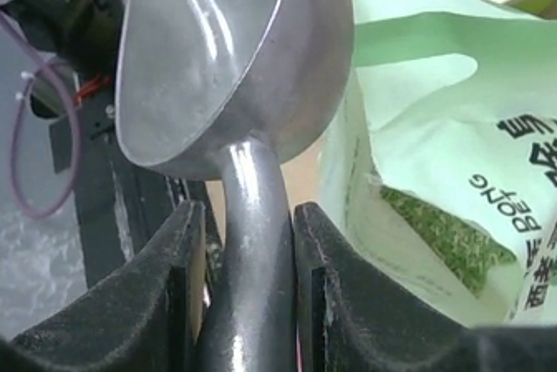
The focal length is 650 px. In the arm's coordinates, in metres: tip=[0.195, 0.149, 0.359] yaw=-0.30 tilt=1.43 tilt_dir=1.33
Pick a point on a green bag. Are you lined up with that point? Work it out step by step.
Green bag: pixel (494, 170)
Where the gripper would land if lowered vertically: (251, 214)
Error right in the picture ≈ 0.051 m
Error up in the picture ≈ 0.063 m
Picture right, in the arm's axes = (cos(yaw), sin(yaw)) = (cos(-0.30), sin(-0.30)) = (0.955, -0.296)
Picture up, in the arm's axes = (-sin(yaw), cos(yaw)) = (0.296, 0.955)
Move = error right × picture right + error up × picture up = 0.051 × (0.955, -0.296) + 0.063 × (0.296, 0.955) = (0.067, 0.045) m
Goal = tip + move = (0.195, 0.149) + (0.067, 0.045) = (0.262, 0.194) m
Length of the move = √(0.067² + 0.045²) = 0.081 m
Lined up (within 0.02 m)? 0.081 ≥ 0.02, so no
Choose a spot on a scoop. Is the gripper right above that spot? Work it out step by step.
Scoop: pixel (247, 90)
Where the gripper would land if lowered vertically: (251, 214)
Error right in the picture ≈ 0.006 m
Error up in the picture ≈ 0.022 m
Picture right, in the arm's axes = (cos(yaw), sin(yaw)) = (cos(-0.30), sin(-0.30)) = (0.955, -0.296)
Picture up, in the arm's axes = (-sin(yaw), cos(yaw)) = (0.296, 0.955)
Move = error right × picture right + error up × picture up = 0.006 × (0.955, -0.296) + 0.022 × (0.296, 0.955) = (0.012, 0.019) m
Goal = tip + move = (0.195, 0.149) + (0.012, 0.019) = (0.207, 0.168) m
Length of the move = √(0.012² + 0.019²) = 0.022 m
Lined up (within 0.02 m)? 0.022 ≥ 0.02, so no
